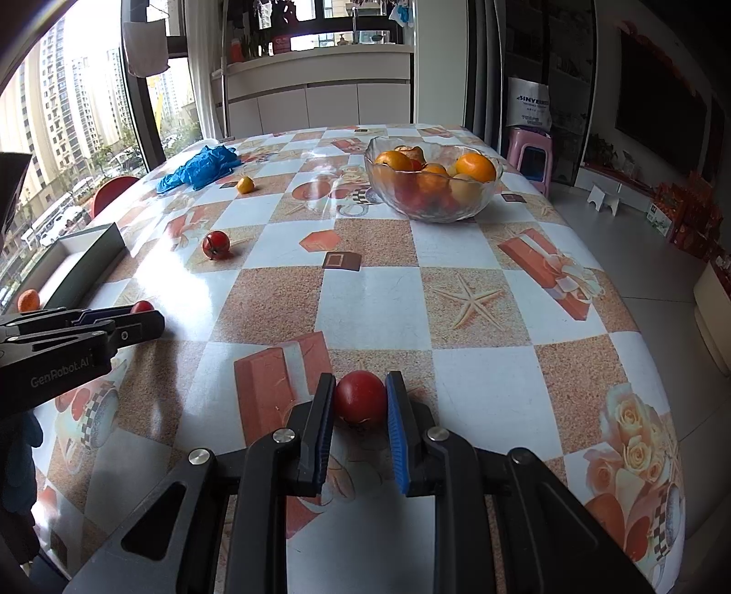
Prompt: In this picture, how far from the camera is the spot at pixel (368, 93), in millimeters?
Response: 1180

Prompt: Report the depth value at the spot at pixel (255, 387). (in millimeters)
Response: 130

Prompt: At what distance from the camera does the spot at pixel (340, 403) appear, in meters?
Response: 0.109

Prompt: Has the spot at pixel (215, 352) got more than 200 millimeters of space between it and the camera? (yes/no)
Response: no

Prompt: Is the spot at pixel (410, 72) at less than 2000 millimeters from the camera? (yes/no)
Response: yes

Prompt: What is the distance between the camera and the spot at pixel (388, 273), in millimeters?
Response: 182

